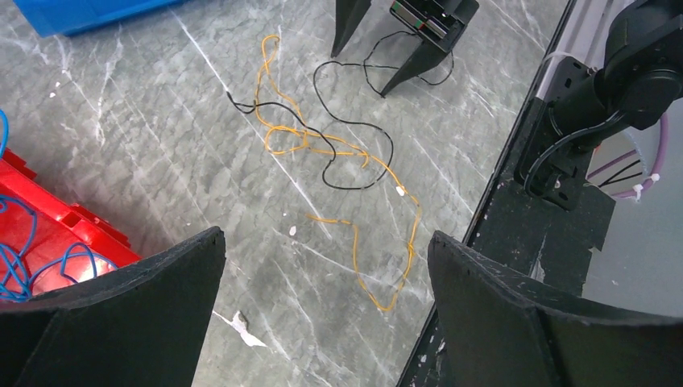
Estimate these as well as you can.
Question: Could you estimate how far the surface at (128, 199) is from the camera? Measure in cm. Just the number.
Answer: 26.9

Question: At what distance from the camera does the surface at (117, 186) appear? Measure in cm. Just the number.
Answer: 27.1

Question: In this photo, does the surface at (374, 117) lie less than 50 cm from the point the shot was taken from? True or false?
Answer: true

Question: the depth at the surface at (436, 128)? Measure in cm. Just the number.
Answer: 35.5

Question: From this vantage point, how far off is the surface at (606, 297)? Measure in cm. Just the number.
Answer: 32.9

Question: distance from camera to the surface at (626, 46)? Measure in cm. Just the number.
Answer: 27.7

